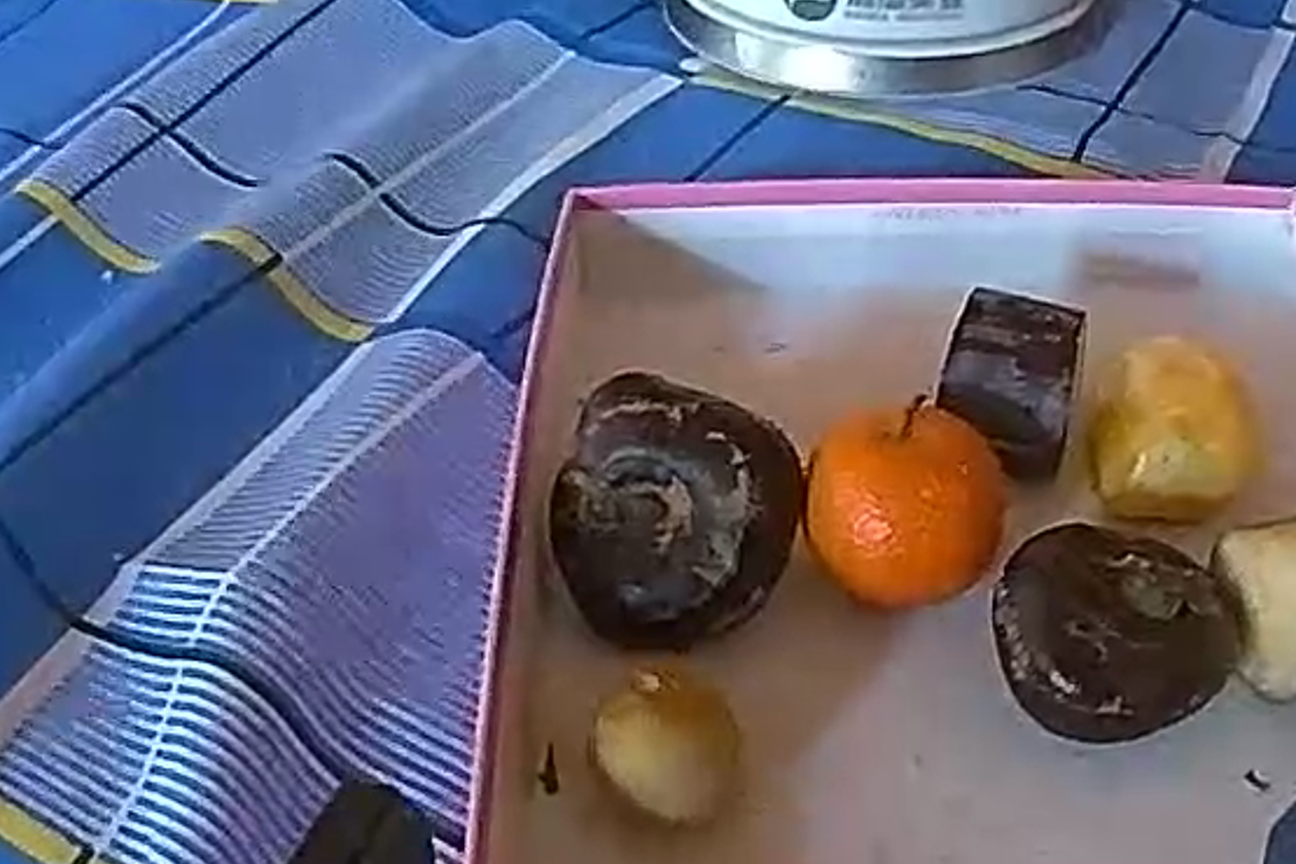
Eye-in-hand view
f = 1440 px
> Is the tangerine too wide for the fingers, given they open to 5 cm? Format: JSON
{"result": false}
> With the shallow pink-rimmed tray at (531, 479) as the goal, is the required motion of the tangerine to the left or to the right in the image? Format: JSON
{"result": "left"}
> Could you check if the small pale fruit at (666, 748) is to the left or right of the tangerine in this image? Format: JSON
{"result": "left"}
> Ignoring left and right, is the small pale fruit at (666, 748) up or down from the shallow pink-rimmed tray at (531, 479) in the picture? Format: JSON
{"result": "down"}
